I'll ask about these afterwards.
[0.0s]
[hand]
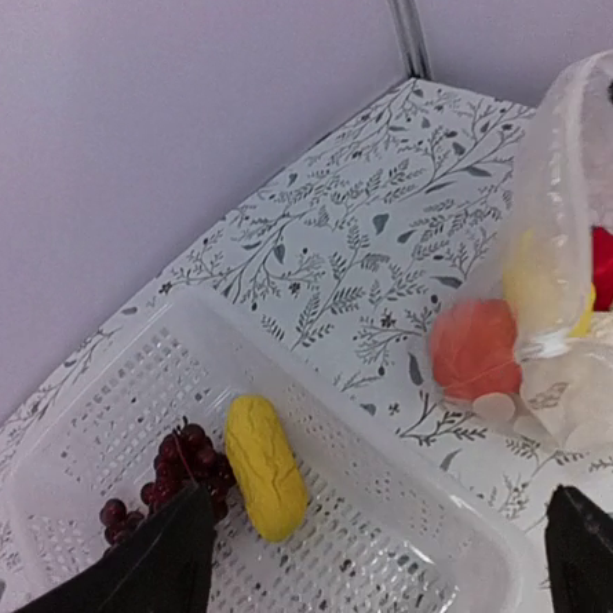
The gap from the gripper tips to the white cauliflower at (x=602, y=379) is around 0.183 m.
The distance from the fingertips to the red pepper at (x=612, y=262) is 0.254 m.
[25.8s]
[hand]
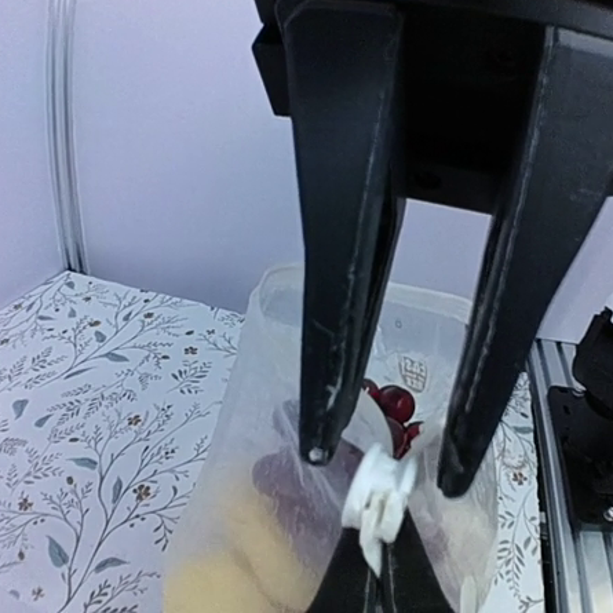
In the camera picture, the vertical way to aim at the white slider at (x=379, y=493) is up.
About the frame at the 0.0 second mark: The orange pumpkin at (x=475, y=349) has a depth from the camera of 0.297 m.
